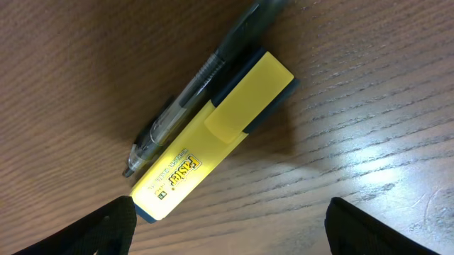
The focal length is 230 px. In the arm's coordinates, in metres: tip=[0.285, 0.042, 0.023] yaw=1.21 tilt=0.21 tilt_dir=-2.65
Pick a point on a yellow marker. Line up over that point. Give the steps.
Yellow marker: pixel (264, 83)
Where the gripper would land: (237, 168)
Error right in the image ≈ 0.012 m
Error up in the image ≈ 0.050 m
Image right, in the arm's axes = (cos(yaw), sin(yaw)) = (cos(1.21), sin(1.21)) = (0.353, 0.936)
Image up, in the arm's axes = (-sin(yaw), cos(yaw)) = (-0.936, 0.353)
Move = error right · image right + error up · image up = 0.012 · (0.353, 0.936) + 0.050 · (-0.936, 0.353) = (-0.043, 0.029) m
Target = tip + move = (0.285, 0.042) + (-0.043, 0.029) = (0.242, 0.071) m
Distance to move = √((-0.043)² + 0.029²) = 0.052 m
Lined up before moving (within 0.02 m)? 0.052 ≥ 0.02, so no
